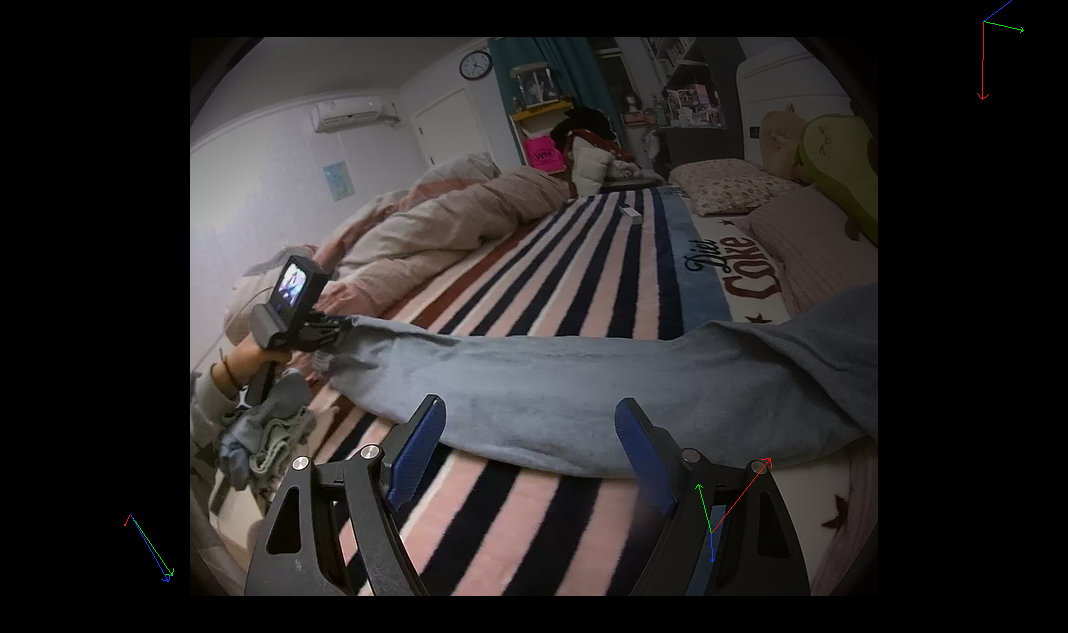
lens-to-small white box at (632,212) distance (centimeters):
62.7
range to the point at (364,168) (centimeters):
201.9
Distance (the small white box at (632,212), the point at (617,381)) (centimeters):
58.6
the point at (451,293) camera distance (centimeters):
54.1
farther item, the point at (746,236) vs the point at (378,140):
point at (378,140)
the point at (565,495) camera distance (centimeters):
16.3
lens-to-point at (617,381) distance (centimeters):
21.2
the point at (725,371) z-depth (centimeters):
17.0
